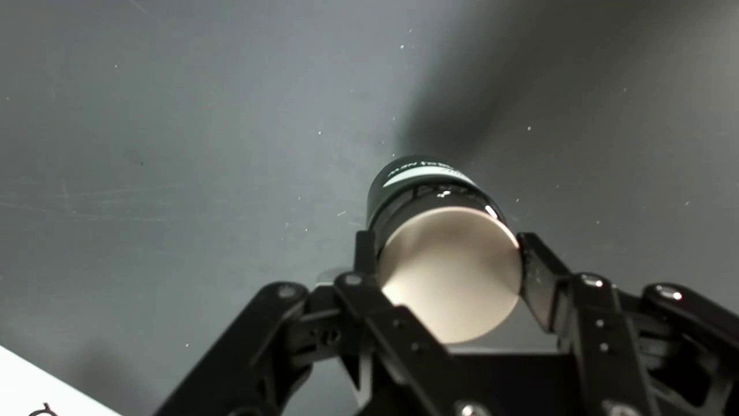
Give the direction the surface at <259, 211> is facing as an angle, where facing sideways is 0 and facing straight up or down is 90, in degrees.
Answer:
Approx. 90 degrees
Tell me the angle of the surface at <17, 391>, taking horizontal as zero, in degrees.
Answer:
Approx. 4 degrees
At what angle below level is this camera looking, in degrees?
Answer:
Approx. 71 degrees
